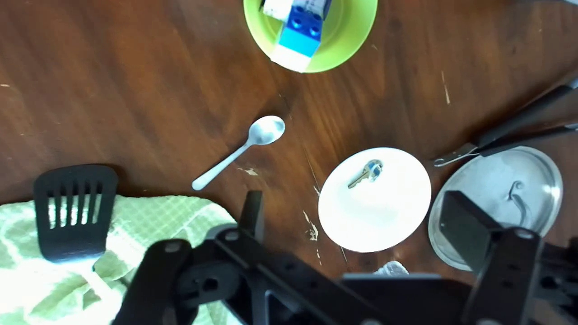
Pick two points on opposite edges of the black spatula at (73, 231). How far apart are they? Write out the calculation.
Physical size ≈ 6.9 cm
Edge pixels: (38, 231), (107, 232)
Apparent size = √((107 - 38)² + (232 - 231)²) = 69 px
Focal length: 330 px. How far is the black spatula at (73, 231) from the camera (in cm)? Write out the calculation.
Distance from the camera = focal length × physical size / apparent size = 330 × 6.9 / 69 = 33.0 cm
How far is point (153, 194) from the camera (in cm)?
38.6
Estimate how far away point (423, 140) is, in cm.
40.6
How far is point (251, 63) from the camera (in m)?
0.349
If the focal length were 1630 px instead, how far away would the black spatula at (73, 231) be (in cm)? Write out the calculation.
Distance from the camera = focal length × physical size / apparent size = 1630 × 6.9 / 69 = 163.0 cm
